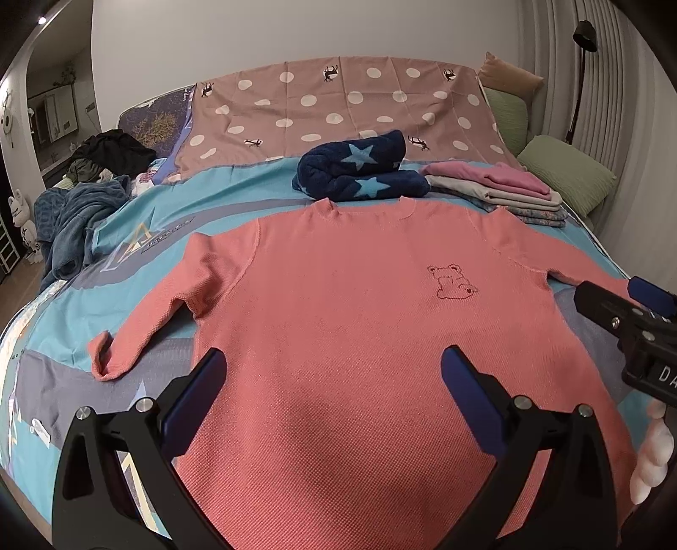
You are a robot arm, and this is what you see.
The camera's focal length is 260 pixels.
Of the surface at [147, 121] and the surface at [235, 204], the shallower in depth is the surface at [235, 204].
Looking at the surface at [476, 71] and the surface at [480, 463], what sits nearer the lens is the surface at [480, 463].
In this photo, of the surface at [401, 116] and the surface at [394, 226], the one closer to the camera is the surface at [394, 226].
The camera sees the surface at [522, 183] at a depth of 36 centimeters.
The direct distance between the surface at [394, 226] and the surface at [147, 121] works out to 140 centimeters.
